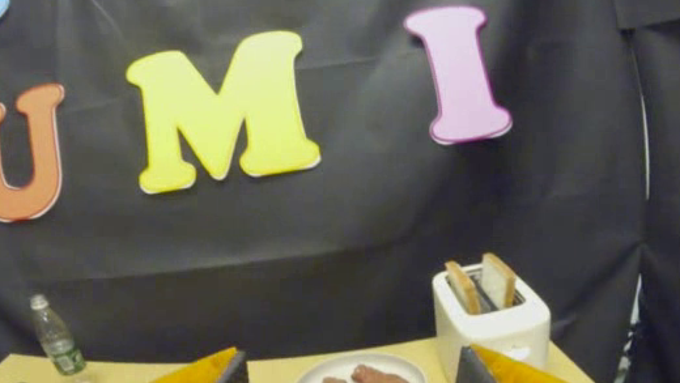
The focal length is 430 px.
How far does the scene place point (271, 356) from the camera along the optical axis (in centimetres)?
80.4

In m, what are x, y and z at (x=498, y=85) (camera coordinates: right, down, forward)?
(0.326, -0.248, 0.798)

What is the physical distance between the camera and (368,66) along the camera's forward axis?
0.785 m

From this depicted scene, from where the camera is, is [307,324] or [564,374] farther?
[307,324]

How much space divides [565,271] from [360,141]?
1.865 ft

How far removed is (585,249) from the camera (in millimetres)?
841

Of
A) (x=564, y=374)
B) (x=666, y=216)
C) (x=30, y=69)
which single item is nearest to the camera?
(x=564, y=374)

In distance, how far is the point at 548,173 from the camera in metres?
0.825

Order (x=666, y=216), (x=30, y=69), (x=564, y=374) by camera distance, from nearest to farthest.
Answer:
(x=564, y=374)
(x=30, y=69)
(x=666, y=216)

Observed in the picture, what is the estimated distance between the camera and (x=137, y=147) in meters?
0.756

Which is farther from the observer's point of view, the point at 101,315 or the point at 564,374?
the point at 101,315

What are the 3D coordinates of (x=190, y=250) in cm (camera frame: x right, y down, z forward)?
(-29.0, 12.9, 77.4)

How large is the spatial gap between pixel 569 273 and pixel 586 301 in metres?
0.114

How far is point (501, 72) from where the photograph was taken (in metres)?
0.796

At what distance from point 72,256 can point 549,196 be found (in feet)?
3.373

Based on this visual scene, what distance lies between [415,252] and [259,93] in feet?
1.509

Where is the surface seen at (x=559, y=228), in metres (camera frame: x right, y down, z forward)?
(0.480, 0.091, 0.832)

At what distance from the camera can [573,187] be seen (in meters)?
0.828

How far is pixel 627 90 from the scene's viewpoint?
2.657ft

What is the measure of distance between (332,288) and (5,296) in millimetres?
771

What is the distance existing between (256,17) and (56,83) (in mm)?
455

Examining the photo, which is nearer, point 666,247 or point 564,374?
point 564,374

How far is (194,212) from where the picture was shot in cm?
77.4
